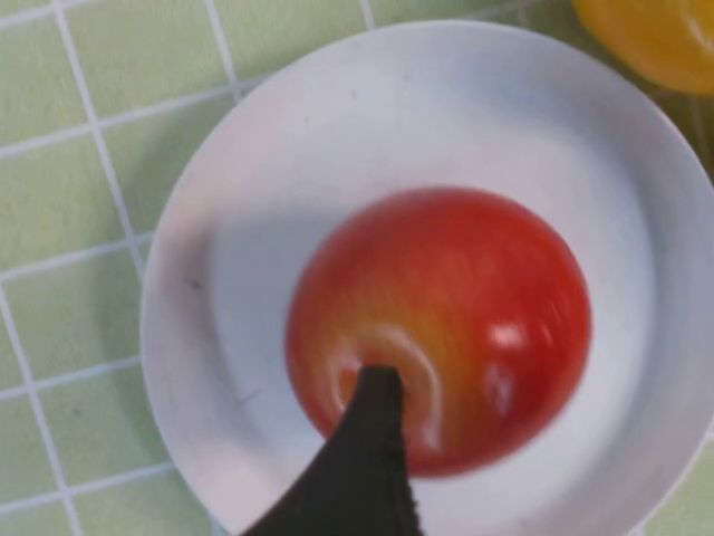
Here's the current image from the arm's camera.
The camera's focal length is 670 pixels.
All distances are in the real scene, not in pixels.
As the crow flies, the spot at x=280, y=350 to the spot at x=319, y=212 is 0.05 metres.
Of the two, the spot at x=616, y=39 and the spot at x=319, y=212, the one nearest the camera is the spot at x=616, y=39.
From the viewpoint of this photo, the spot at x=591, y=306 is 0.23 metres away.
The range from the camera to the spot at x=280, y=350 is 0.23 metres.
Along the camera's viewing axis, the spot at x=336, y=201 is 0.22 metres out.
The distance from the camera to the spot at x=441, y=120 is 0.22 metres.
